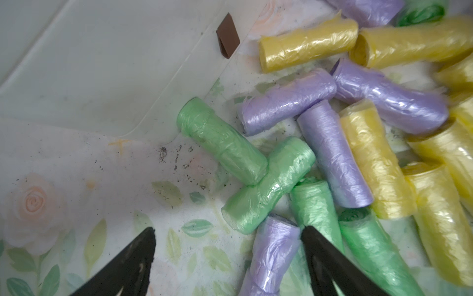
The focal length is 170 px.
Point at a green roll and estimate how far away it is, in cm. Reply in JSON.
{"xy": [242, 159], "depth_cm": 17.2}
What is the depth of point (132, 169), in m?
0.223
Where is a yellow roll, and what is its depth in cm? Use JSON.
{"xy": [393, 205], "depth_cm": 16.0}
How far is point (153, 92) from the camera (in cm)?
13.0
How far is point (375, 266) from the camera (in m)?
0.153
